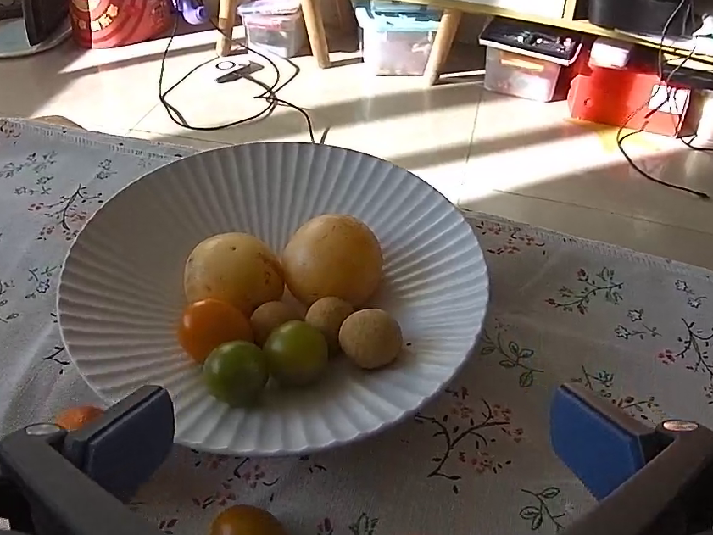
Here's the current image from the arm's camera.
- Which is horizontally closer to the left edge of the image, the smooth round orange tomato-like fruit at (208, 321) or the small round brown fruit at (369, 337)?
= the smooth round orange tomato-like fruit
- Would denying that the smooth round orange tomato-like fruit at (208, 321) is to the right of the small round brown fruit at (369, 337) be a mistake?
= no
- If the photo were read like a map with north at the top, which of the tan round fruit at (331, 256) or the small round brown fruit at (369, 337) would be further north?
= the tan round fruit
